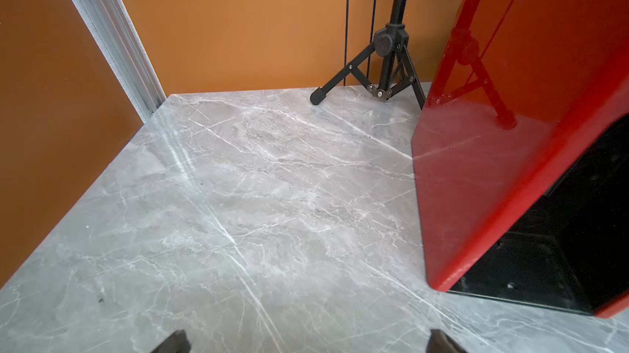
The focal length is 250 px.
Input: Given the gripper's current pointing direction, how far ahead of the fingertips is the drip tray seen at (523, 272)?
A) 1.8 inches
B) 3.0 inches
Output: B
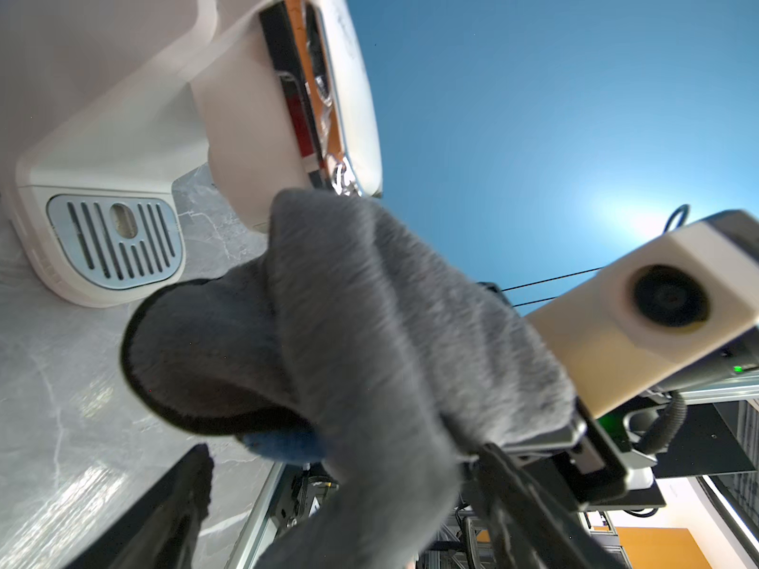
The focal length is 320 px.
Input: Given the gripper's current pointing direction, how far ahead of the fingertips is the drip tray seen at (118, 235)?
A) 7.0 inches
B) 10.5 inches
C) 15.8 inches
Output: A
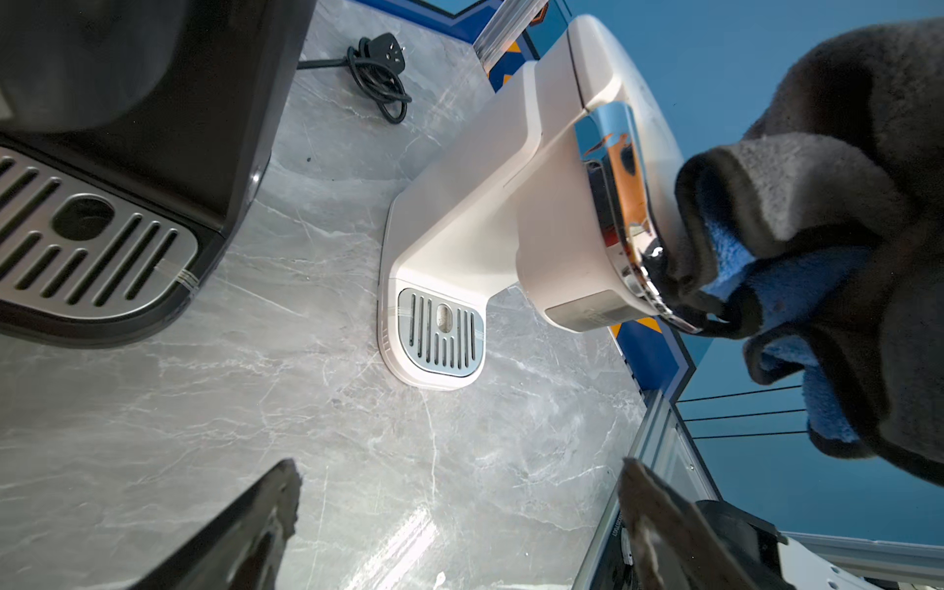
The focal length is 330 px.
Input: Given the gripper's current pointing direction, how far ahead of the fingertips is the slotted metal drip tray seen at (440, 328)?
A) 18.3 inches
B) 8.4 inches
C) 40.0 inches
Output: B
